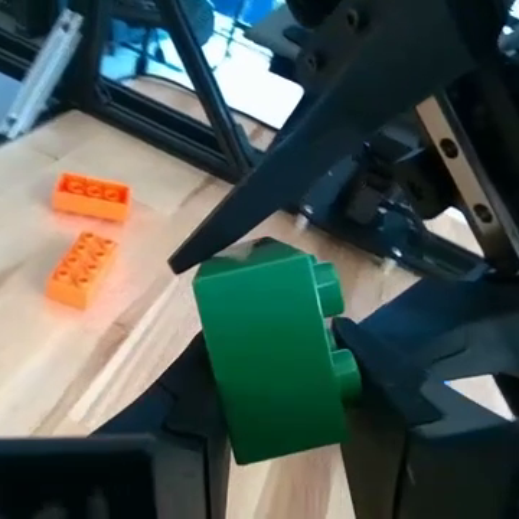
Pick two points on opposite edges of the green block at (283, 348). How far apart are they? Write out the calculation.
Real size ≈ 2.1 cm
Edge pixels: (211, 365), (332, 337)
Size in pixels = √((332 - 211)² + (365 - 337)²) = 124 px
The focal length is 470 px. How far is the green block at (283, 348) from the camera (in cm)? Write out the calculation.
Depth = focal length · real size / size in pixels = 470 · 2.1 / 124 = 8.0 cm
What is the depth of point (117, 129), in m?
0.556
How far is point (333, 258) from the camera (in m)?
0.500
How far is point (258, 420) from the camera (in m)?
0.079
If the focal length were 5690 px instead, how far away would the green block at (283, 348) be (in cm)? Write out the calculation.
Depth = focal length · real size / size in pixels = 5690 · 2.1 / 124 = 96.4 cm
